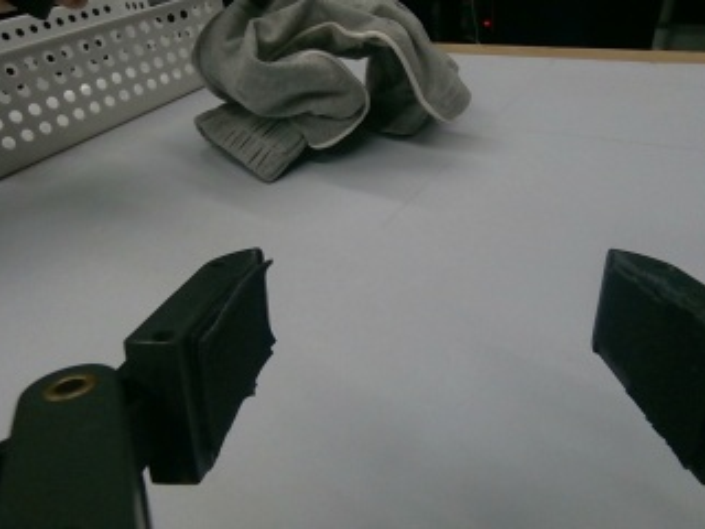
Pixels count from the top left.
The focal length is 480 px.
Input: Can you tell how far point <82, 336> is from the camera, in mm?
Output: Roughly 229 millimeters.
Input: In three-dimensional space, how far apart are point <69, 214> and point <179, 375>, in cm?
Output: I'd say 31.0 centimeters.
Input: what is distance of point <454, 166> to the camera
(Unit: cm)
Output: Roughly 29.2 centimeters from the viewpoint.
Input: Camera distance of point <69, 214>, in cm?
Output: 33.0 centimeters from the camera.
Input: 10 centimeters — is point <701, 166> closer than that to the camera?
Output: No
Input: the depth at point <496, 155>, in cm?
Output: It's 29.3 centimeters away.
